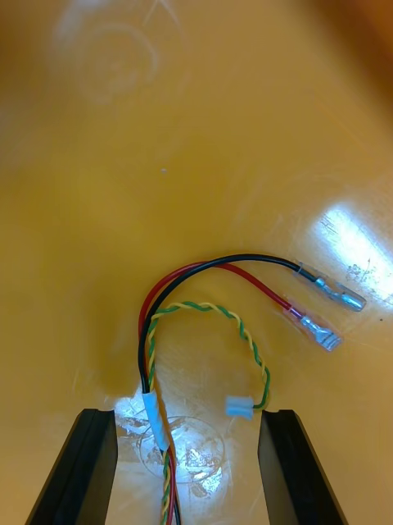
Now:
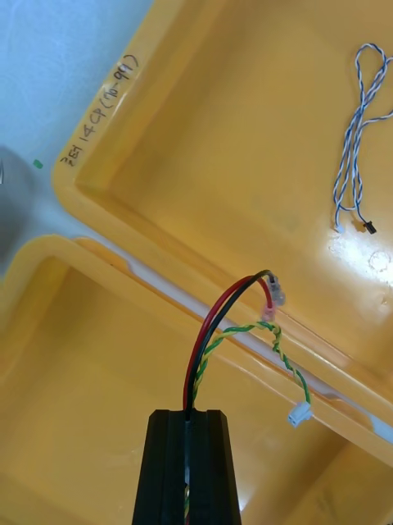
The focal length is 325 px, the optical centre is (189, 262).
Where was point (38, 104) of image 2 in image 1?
out of view
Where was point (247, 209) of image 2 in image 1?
out of view
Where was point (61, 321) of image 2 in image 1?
out of view
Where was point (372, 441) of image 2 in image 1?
out of view
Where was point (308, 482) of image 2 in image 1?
out of view
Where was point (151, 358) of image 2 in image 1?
[255, 206]
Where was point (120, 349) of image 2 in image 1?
[171, 153]
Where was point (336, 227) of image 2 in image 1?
out of view
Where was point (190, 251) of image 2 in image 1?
out of view
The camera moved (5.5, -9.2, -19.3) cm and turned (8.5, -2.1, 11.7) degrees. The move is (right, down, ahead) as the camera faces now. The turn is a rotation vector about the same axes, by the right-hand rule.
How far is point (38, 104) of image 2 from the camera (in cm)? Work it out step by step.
In image 1: out of view, so can't triangulate
Depth by eye ≈ 26.1 cm
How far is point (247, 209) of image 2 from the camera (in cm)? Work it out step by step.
In image 1: out of view, so can't triangulate
Depth by eye ≈ 27.0 cm
